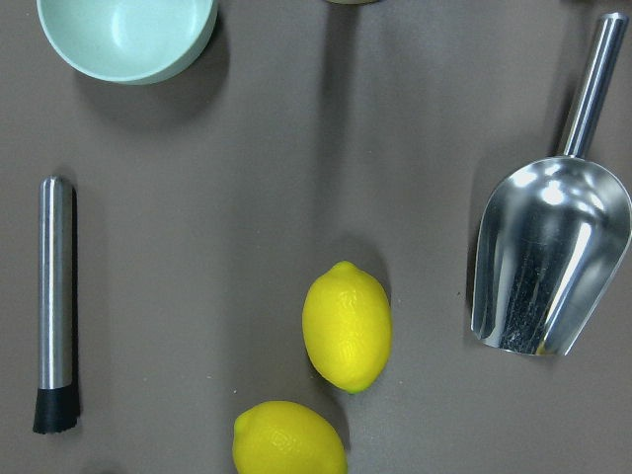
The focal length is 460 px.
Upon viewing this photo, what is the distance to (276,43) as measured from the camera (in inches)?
14.56

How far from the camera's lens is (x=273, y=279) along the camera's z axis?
371 mm

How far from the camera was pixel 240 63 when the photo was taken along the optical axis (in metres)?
0.373

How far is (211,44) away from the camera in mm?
376

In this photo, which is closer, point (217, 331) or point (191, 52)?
point (191, 52)

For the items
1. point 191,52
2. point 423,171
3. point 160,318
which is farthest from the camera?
point 160,318

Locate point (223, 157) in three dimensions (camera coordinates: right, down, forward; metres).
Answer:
(-0.077, -0.064, 0.375)

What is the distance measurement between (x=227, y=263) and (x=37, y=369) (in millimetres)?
193

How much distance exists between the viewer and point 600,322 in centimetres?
34.4

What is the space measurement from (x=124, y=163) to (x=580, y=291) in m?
0.365

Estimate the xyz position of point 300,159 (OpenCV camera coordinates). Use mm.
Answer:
(-13, -61, 368)

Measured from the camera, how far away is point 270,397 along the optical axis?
1.218 feet

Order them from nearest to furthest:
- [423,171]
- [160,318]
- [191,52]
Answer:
[191,52], [423,171], [160,318]

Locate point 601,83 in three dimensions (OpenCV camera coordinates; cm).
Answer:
(18.5, -9.9, 29.5)

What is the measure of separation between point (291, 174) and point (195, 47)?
0.117 m

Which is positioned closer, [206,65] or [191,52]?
[191,52]

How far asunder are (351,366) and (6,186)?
0.333 meters

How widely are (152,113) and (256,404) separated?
25.6cm

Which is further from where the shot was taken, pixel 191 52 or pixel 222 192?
pixel 222 192

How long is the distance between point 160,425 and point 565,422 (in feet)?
1.058

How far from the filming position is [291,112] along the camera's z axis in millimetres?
369

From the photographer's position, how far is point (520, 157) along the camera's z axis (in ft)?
1.148

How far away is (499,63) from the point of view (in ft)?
1.150
